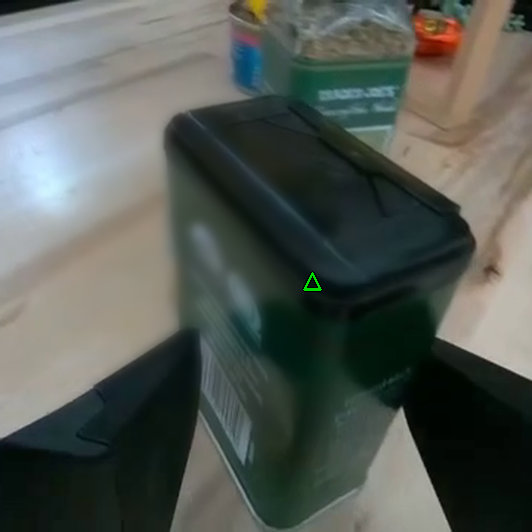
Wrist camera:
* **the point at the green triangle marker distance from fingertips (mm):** 49
